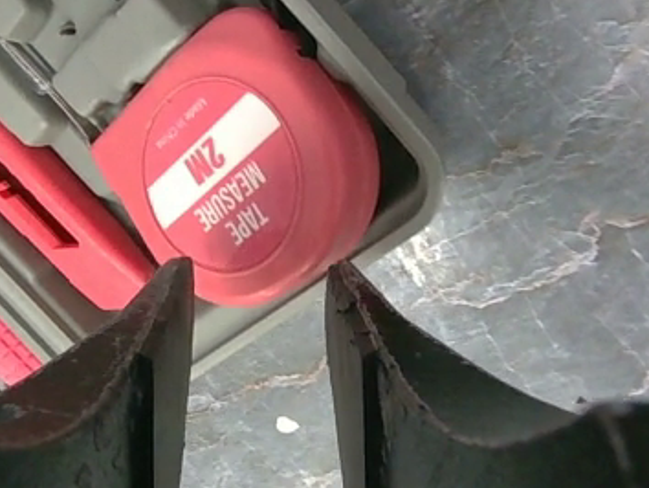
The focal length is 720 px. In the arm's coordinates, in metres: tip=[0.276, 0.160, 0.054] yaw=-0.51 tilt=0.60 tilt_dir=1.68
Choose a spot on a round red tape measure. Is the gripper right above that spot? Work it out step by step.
Round red tape measure: at (237, 182)
Spot straight below the gripper: (263, 271)
Offset right in the image ≈ -0.008 m
Offset up in the image ≈ 0.018 m
Image right, in the arm's axes = (cos(yaw), sin(yaw)) = (cos(-0.51), sin(-0.51)) = (0.873, -0.488)
Image up, in the arm's axes = (-sin(yaw), cos(yaw)) = (0.488, 0.873)
Move = offset right × image right + offset up × image up = -0.008 × (0.873, -0.488) + 0.018 × (0.488, 0.873) = (0.002, 0.020) m
New position = tip + move = (0.276, 0.160) + (0.002, 0.020) = (0.278, 0.180) m
Length of the move = √(0.002² + 0.020²) = 0.02010 m
Lined up (within 0.02 m)? 0.02010 ≥ 0.02, so no
